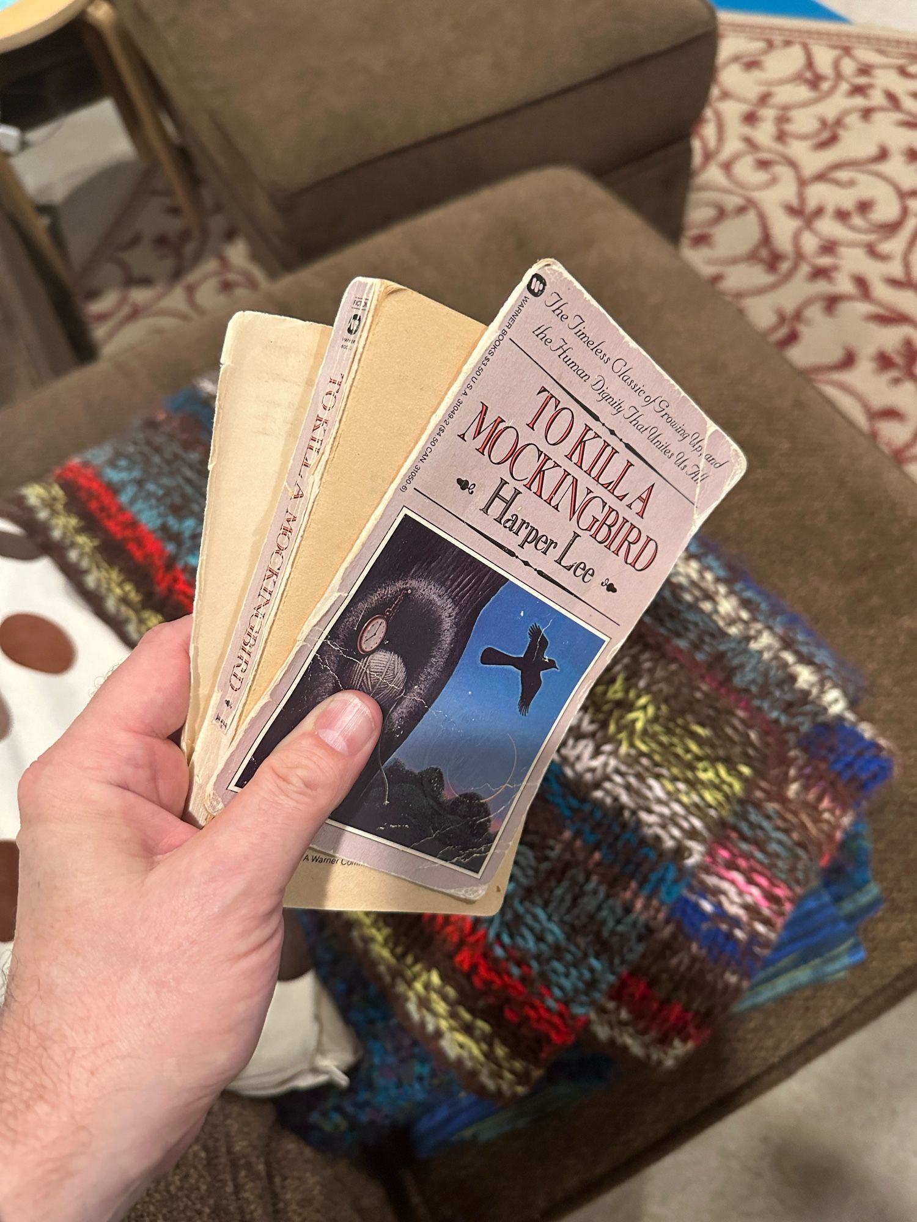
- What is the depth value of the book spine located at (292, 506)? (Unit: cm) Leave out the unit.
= 27.7
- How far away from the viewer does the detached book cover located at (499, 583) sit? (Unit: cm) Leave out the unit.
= 29.0
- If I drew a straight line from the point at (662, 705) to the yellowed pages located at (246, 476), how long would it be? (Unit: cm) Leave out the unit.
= 16.2
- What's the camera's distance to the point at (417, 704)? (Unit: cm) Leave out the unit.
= 29.5
